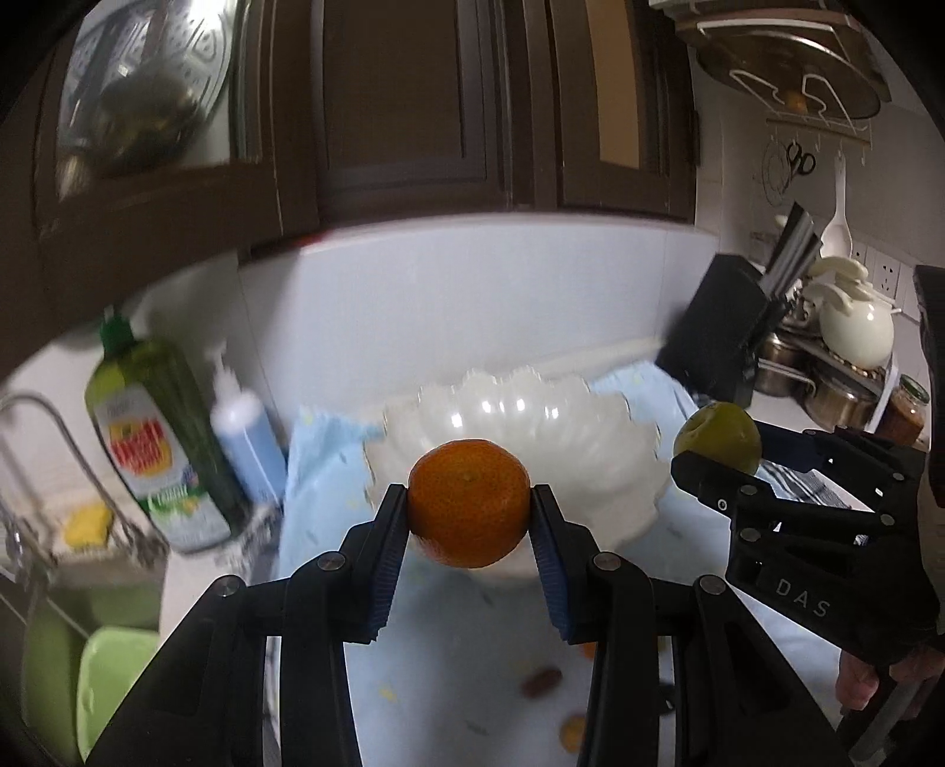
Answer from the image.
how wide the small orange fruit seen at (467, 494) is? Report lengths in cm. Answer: around 3.9 centimetres
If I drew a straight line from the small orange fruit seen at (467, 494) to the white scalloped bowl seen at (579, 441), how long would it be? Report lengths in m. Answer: around 0.316 metres
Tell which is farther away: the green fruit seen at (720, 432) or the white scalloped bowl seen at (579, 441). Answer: the white scalloped bowl
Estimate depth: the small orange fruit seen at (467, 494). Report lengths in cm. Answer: around 10.6 centimetres
